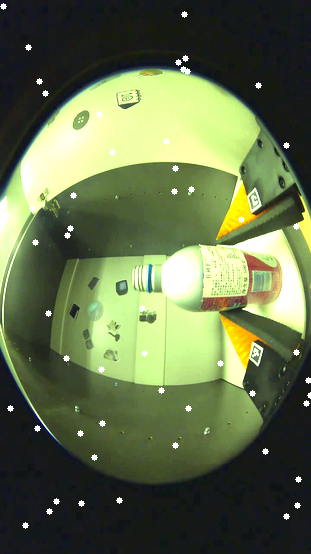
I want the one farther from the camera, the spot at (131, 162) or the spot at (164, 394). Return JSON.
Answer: {"estimate": "spot at (164, 394)"}
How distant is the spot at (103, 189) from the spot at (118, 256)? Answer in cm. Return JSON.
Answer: {"estimate_cm": 24}
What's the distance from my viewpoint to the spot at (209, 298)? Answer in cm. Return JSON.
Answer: {"estimate_cm": 11}
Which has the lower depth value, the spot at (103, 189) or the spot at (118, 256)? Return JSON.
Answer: {"estimate": "spot at (103, 189)"}
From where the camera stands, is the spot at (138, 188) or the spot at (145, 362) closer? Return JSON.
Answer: {"estimate": "spot at (138, 188)"}
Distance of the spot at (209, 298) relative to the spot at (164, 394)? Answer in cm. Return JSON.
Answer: {"estimate_cm": 23}
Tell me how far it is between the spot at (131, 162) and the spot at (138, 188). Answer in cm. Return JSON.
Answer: {"estimate_cm": 6}
